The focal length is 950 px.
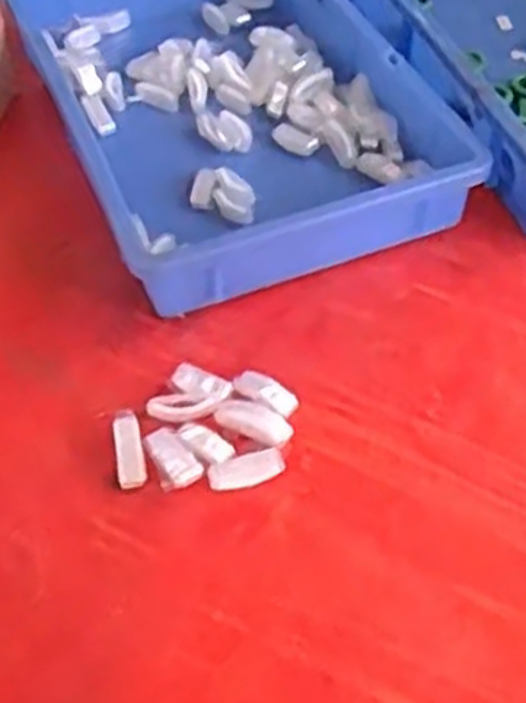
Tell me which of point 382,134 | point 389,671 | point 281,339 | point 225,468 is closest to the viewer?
point 389,671

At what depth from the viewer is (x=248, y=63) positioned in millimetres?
753

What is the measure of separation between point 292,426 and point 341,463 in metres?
0.035

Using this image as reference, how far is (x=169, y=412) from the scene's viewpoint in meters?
0.545

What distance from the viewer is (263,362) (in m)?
0.583

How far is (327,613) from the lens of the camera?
1.569ft

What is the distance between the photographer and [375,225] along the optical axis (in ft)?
1.991

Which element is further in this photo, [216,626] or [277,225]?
[277,225]

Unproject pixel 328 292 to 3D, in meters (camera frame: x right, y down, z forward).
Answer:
(0.043, -0.039, 0.618)

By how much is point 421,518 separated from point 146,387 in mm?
177

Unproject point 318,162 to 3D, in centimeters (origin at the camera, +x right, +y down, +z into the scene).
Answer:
(4.1, -13.9, 69.4)

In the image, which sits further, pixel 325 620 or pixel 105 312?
pixel 105 312

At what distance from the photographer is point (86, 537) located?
20.15 inches

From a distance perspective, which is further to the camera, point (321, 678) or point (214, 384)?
point (214, 384)

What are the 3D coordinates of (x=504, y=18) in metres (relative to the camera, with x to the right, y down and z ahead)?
(0.215, -0.297, 0.814)

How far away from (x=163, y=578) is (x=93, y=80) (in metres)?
0.410

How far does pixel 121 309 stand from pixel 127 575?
0.593 ft

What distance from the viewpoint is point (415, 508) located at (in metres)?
0.516

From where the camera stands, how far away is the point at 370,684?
0.456m

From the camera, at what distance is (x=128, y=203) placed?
65.2cm

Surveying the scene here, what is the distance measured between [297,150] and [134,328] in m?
0.196

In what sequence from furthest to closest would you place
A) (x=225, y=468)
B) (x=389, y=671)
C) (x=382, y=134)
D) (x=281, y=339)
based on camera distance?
(x=382, y=134)
(x=281, y=339)
(x=225, y=468)
(x=389, y=671)

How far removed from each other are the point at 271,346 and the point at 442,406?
11.0 centimetres
